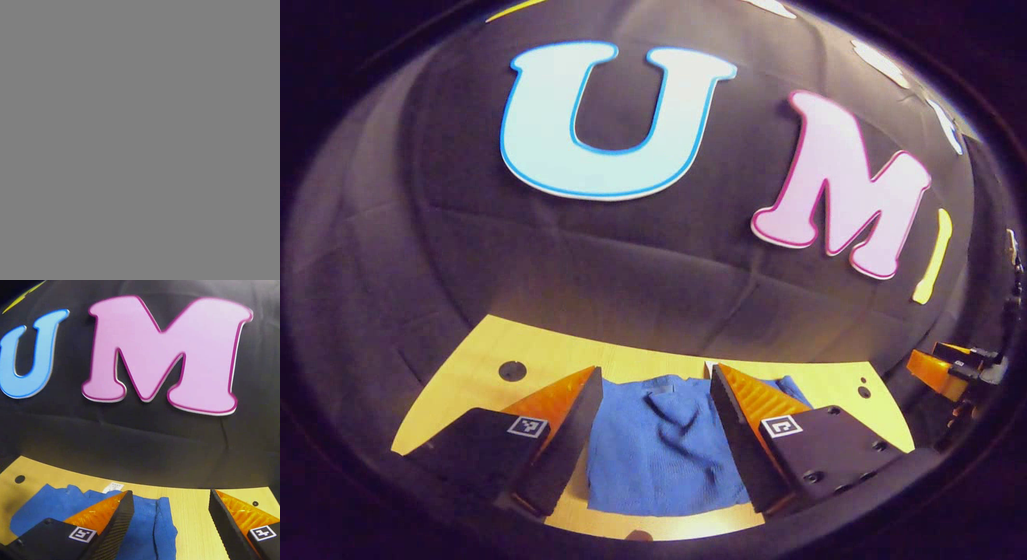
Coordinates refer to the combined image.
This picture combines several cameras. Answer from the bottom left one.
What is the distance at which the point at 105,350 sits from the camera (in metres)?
0.320

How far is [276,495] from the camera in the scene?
16.89 inches

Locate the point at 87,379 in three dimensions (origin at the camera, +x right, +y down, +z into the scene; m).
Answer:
(-0.134, -0.115, 0.362)

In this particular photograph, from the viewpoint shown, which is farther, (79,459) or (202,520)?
(79,459)

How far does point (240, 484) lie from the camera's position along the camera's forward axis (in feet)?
1.406

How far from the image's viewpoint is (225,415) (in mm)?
328

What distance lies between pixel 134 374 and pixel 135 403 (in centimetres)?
7.6

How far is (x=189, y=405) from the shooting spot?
0.337 metres

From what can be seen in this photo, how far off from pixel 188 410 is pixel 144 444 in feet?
0.514

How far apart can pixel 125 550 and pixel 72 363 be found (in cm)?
52.4

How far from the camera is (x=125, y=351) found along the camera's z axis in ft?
1.026

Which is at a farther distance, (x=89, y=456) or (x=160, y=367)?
(x=89, y=456)

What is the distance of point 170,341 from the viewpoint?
0.283 meters

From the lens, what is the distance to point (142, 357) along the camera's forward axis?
0.312m

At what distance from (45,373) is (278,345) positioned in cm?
61.7

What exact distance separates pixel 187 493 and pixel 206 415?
317 millimetres

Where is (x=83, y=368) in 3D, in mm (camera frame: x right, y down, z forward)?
(-144, -146, 352)

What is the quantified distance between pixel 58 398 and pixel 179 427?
34.9cm

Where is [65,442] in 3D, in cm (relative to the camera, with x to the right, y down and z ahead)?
(-25.4, 7.6, 47.6)

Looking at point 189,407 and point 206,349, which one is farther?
point 189,407

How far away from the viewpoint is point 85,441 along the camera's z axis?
1.495 ft
